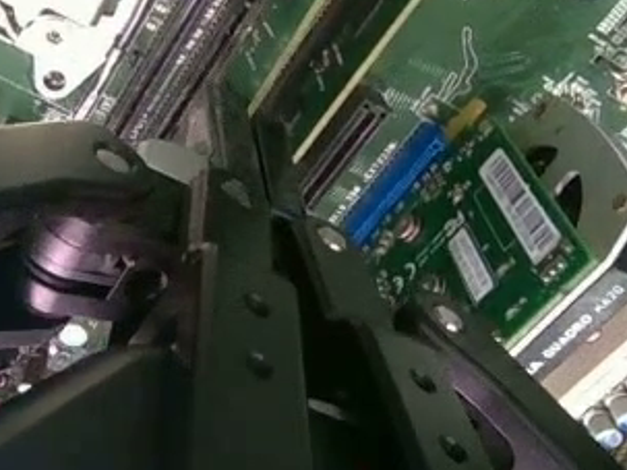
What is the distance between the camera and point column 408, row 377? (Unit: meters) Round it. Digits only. 0.10
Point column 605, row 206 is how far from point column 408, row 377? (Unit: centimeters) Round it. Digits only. 7
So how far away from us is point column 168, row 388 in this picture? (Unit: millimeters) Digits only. 84
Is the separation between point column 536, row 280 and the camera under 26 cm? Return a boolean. True
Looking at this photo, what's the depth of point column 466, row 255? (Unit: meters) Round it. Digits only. 0.18
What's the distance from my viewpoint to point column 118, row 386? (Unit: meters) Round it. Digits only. 0.08
